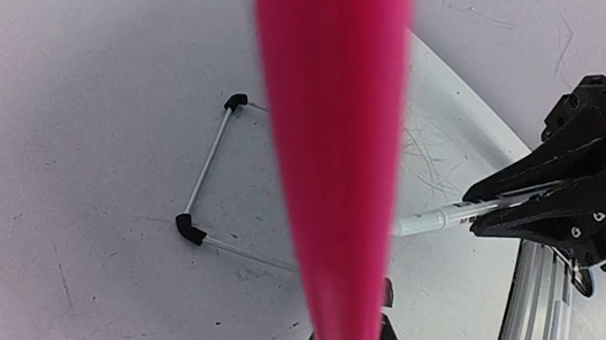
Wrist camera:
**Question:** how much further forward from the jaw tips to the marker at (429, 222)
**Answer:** 0.062 m

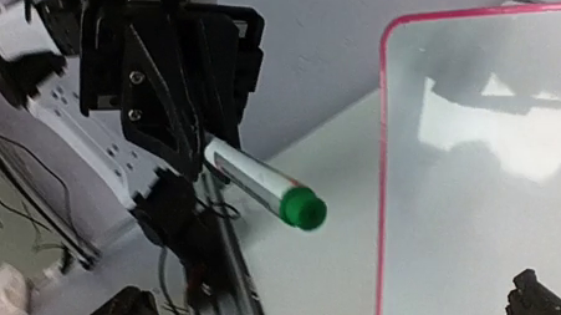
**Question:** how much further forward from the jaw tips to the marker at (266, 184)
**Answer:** 0.027 m

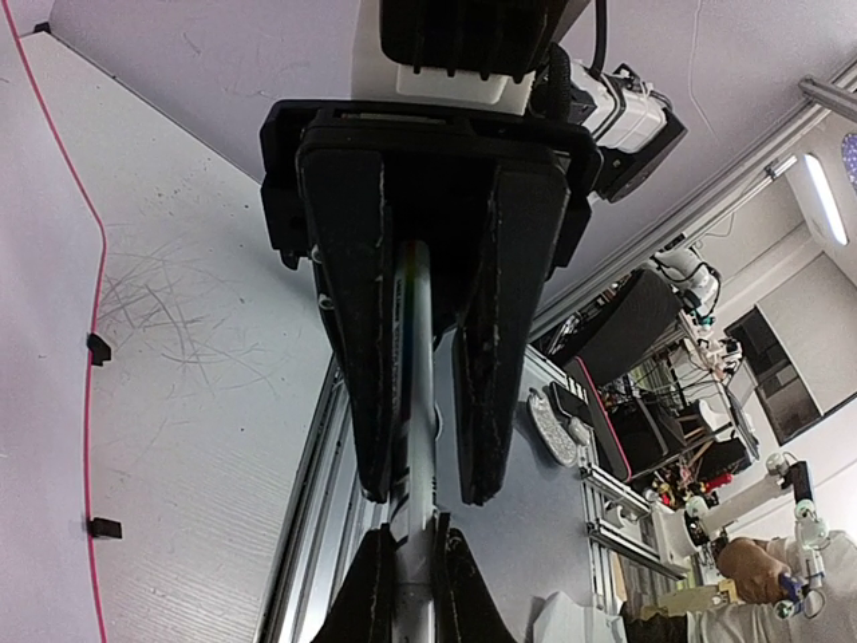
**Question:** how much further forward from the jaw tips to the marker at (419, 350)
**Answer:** 0.031 m

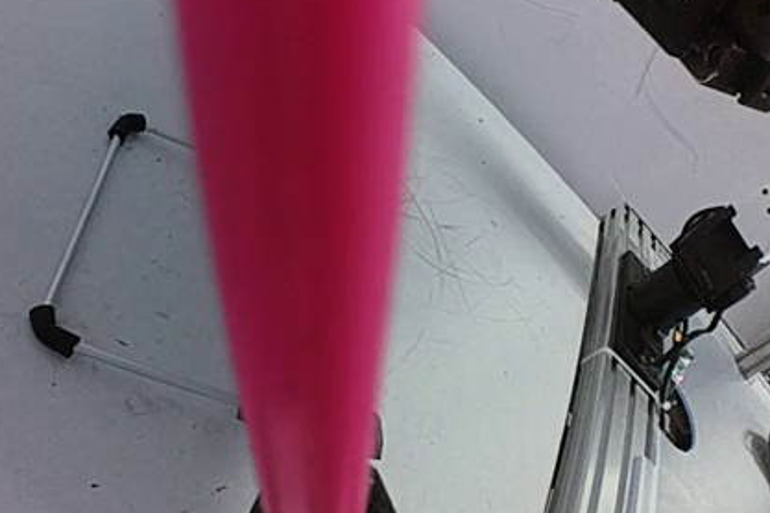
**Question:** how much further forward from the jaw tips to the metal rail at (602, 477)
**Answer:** 0.189 m

